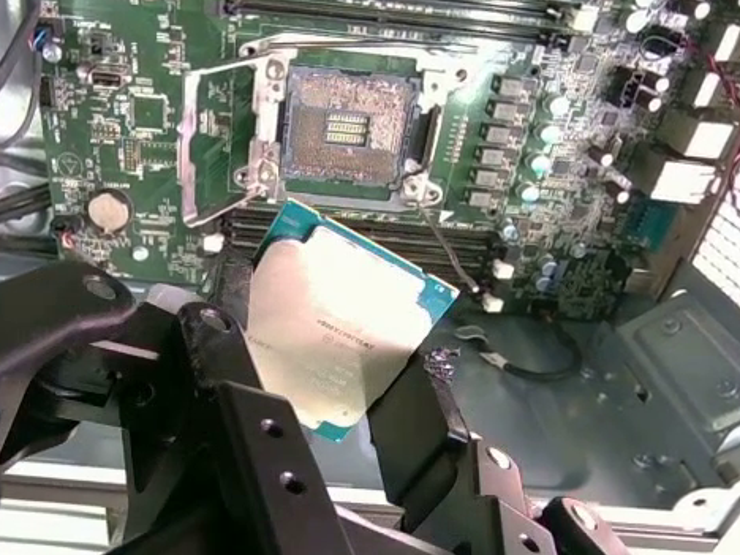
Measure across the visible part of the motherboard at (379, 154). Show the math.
True size ≈ 30.6 cm
Edge pixels: (48, 154), (726, 154)
Apparent size = 726 − 48 = 678 px
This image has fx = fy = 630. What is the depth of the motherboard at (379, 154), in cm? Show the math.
Depth = focal length × true size ÷ apparent size = 630 × 30.6 ÷ 678 = 28.4 cm
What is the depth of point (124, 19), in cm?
26.7
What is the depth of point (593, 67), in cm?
27.1
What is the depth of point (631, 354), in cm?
28.4
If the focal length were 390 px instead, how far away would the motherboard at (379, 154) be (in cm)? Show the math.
Depth = focal length × true size ÷ apparent size = 390 × 30.6 ÷ 678 = 17.6 cm
